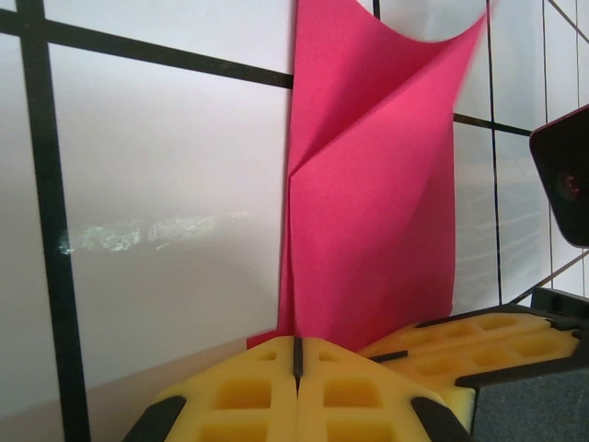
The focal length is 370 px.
* **gripper line-up move for the pink paper sheet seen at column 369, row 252:** 2.3 cm to the right, 1.1 cm up
* **forward reach from the gripper tips to the pink paper sheet:** 3.3 cm
